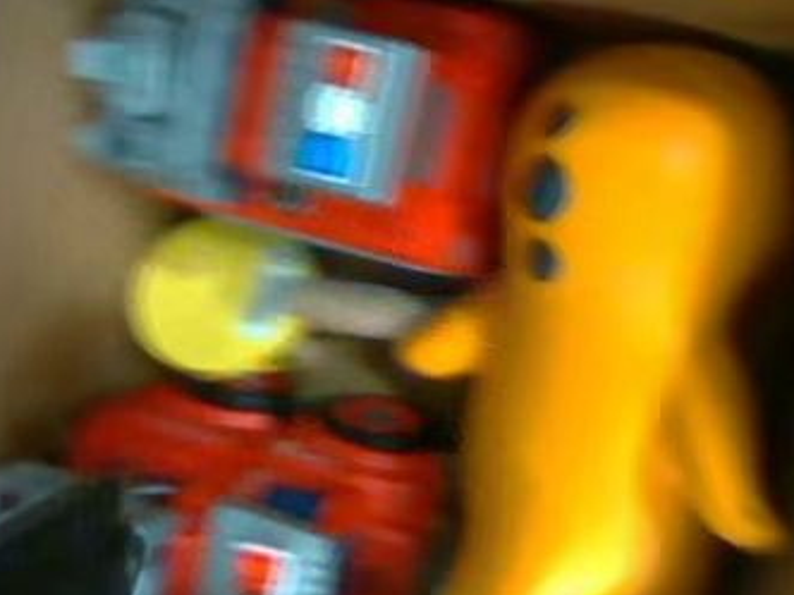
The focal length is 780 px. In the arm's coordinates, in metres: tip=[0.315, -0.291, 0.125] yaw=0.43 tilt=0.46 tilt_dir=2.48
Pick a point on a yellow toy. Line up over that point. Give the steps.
Yellow toy: at (611, 436)
Spot straight below the gripper: (576, 386)
Error right in the picture ≈ 0.007 m
Error up in the picture ≈ -0.010 m
Picture right, in the arm's axes = (cos(yaw), sin(yaw)) = (cos(0.43), sin(0.43)) = (0.909, 0.417)
Picture up, in the arm's axes = (-sin(yaw), cos(yaw)) = (-0.417, 0.909)
Move = error right × picture right + error up × picture up = 0.007 × (0.909, 0.417) + (-0.010) × (-0.417, 0.909) = (0.011, -0.006) m
Target = tip + move = (0.315, -0.291) + (0.011, -0.006) = (0.326, -0.297) m
Distance to move = √(0.011² + (-0.006)²) = 0.013 m
Lined up to begin with (within 0.02 m)? 0.013 < 0.02, so yes
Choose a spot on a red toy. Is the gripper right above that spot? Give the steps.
Red toy: at (381, 70)
Spot straight below the gripper: (576, 386)
Error right in the picture ≈ -0.040 m
Error up in the picture ≈ 0.064 m
Picture right, in the arm's axes = (cos(yaw), sin(yaw)) = (cos(0.43), sin(0.43)) = (0.909, 0.417)
Picture up, in the arm's axes = (-sin(yaw), cos(yaw)) = (-0.417, 0.909)
Move = error right × picture right + error up × picture up = -0.040 × (0.909, 0.417) + 0.064 × (-0.417, 0.909) = (-0.063, 0.041) m
Target = tip + move = (0.315, -0.291) + (-0.063, 0.041) = (0.252, -0.250) m
Distance to move = √((-0.063)² + 0.041²) = 0.075 m
Lined up (within 0.02 m)? 0.075 ≥ 0.02, so no
